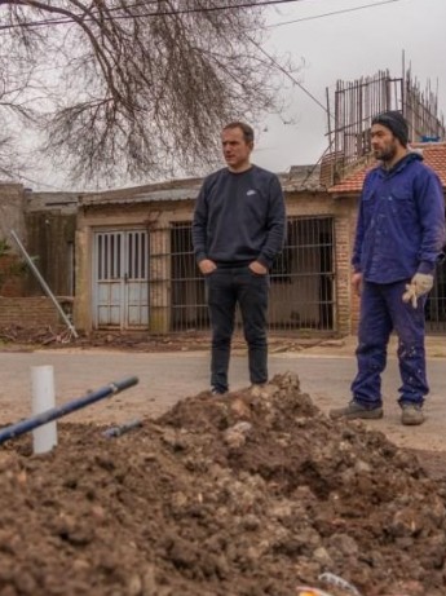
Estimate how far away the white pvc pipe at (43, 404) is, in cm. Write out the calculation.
Edges: (43, 365), (44, 453)
Actual size ≈ 34.9 cm
Size in the image = √((44 − 43)² + (453 − 365)²) = 88 px
Focal length ≈ 790 px
Depth = focal length × actual size ÷ size in the image = 790 × 34.9 ÷ 88 = 313.3 cm
